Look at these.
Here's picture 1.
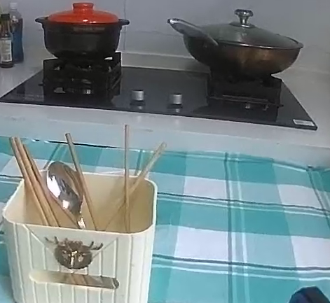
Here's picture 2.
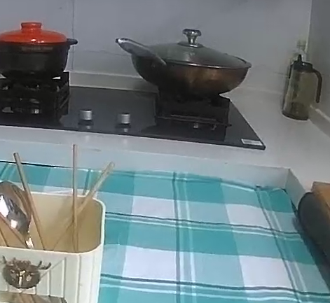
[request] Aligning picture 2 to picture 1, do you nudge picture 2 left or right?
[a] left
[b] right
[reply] [b] right
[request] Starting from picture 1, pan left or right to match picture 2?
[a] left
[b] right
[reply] [b] right
